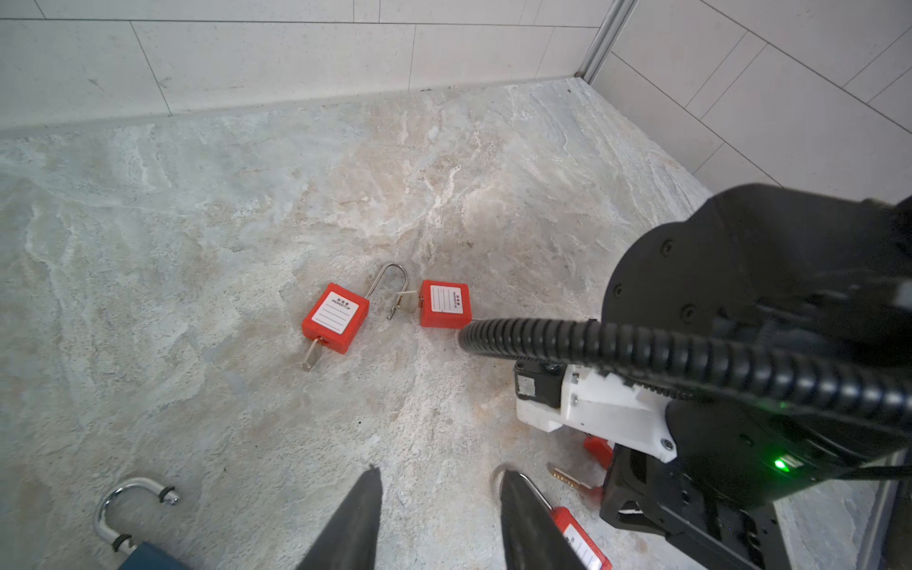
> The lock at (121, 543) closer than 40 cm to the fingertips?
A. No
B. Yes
B
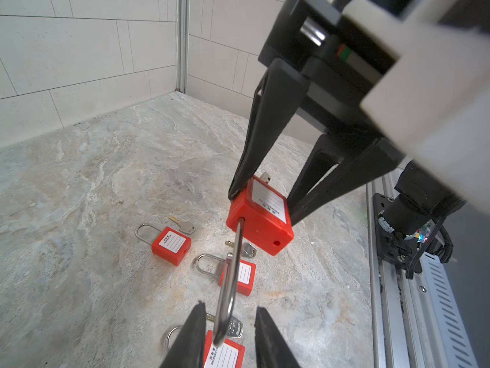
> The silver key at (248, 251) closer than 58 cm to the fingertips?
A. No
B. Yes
B
